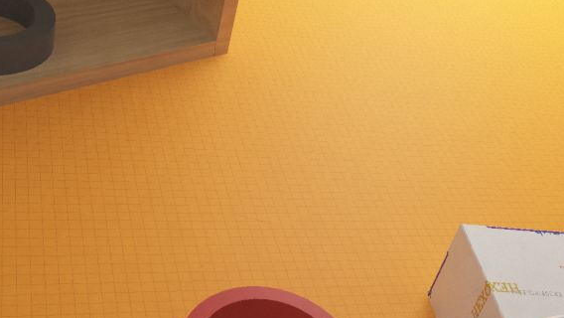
1. which is deeper the spot at (435,183) or the spot at (71,265)
The spot at (435,183).
2. Is the spot at (166,128) more remote from the camera than the spot at (228,49)? True or false?
False.
3. Need to know if the spot at (494,217) is further from the camera than the spot at (219,311). True or false?
True.
4. Say the depth of the spot at (239,309).
18.0 inches.
5. What's the spatial distance between the spot at (494,217) and the spot at (71,265)?
12.8 inches.
